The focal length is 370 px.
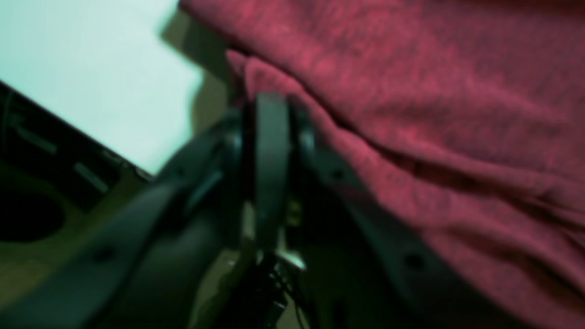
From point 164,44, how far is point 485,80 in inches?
4.96

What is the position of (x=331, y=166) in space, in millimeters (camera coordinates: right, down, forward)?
(9, 0, 92)

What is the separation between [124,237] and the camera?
0.219 ft

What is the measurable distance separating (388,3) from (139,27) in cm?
9.3

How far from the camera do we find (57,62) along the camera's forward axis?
118 millimetres

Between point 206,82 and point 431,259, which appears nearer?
point 431,259

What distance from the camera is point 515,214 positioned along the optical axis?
164mm

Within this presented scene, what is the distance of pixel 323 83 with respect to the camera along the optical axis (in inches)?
5.30

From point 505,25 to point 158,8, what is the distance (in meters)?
0.135

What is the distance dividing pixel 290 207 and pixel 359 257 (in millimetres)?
35

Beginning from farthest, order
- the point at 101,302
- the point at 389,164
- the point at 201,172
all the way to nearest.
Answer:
1. the point at 389,164
2. the point at 201,172
3. the point at 101,302

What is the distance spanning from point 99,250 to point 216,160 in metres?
0.035

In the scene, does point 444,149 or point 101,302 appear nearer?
point 101,302

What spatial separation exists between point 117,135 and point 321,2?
0.088 m

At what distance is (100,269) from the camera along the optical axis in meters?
0.060

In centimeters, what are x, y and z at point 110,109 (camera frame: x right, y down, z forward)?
(-6.4, -1.9, 12.5)

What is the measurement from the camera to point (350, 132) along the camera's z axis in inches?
5.67

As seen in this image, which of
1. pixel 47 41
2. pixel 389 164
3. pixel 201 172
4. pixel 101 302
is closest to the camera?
pixel 101 302

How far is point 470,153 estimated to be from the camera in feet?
0.511

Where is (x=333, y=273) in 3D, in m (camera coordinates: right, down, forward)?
(0.008, 0.023, 0.083)

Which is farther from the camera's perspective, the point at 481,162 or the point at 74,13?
the point at 481,162

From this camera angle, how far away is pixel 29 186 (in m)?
0.810

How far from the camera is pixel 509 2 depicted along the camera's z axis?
0.150 metres
